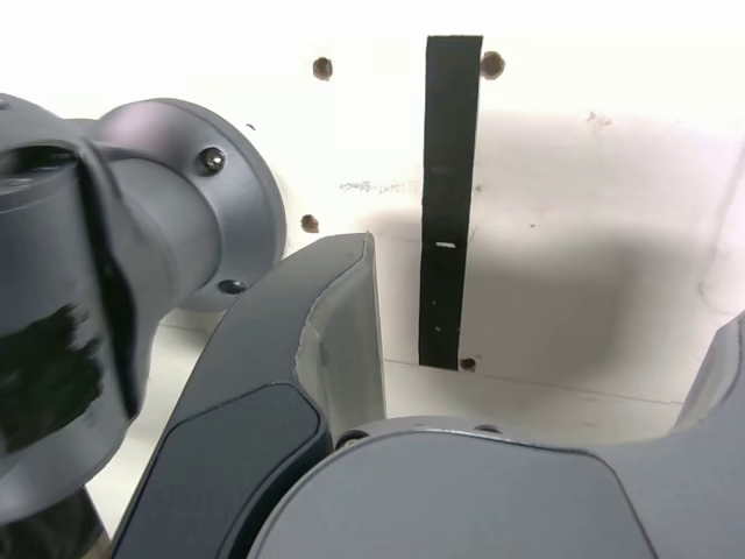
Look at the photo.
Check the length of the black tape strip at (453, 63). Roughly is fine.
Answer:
6 inches
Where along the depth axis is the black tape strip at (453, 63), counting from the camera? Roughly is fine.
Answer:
6 inches
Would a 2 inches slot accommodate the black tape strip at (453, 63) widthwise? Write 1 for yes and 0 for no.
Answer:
1
